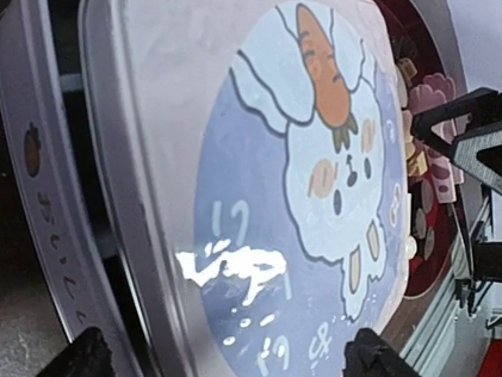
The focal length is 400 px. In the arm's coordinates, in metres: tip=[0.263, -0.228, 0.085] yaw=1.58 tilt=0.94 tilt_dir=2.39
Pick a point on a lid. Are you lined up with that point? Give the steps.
Lid: pixel (240, 80)
Where the gripper would land if lowered straight down: (209, 344)
Error right in the picture ~ 0.006 m
Error up in the picture ~ 0.073 m
Picture right, in the arm's axes = (cos(yaw), sin(yaw)) = (cos(1.58), sin(1.58)) = (-0.009, 1.000)
Picture up, in the arm's axes = (-sin(yaw), cos(yaw)) = (-1.000, -0.009)
Move = error right * picture right + error up * picture up = 0.006 * (-0.009, 1.000) + 0.073 * (-1.000, -0.009) = (-0.073, 0.005) m
Target = tip + move = (0.263, -0.228) + (-0.073, 0.005) = (0.190, -0.223) m
Distance to move = sqrt((-0.073)**2 + 0.005**2) = 0.073 m
Lined up (within 0.02 m)? 0.073 >= 0.02, so no
